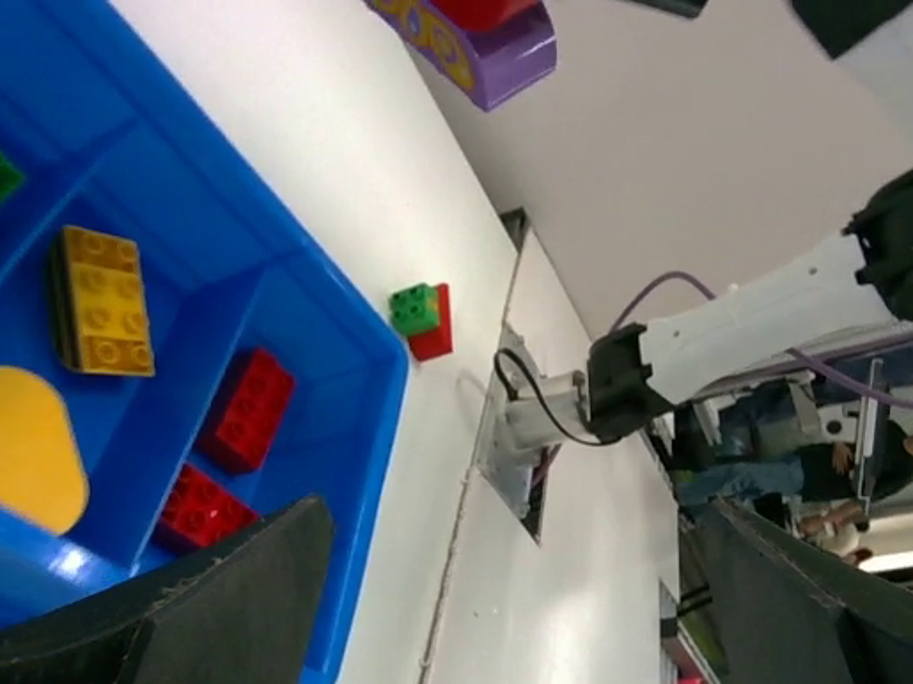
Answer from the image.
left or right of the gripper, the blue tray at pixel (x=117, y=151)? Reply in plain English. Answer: From the hand's current position, the blue tray is to the left.
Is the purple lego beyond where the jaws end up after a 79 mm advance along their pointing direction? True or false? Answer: true
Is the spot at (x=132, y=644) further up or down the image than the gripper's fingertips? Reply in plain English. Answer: The spot at (x=132, y=644) is further down in the image.
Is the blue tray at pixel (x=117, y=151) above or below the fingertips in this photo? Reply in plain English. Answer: In the photo, the blue tray at pixel (x=117, y=151) is above the fingertips.
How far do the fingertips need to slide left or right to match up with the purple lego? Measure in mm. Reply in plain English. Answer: I need to move sideways to line up with the purple lego, and the move is 6 mm left.
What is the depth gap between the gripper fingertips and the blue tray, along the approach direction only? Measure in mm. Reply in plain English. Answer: The forward distance from the fingertips along the approach axis to the blue tray is 201 mm.
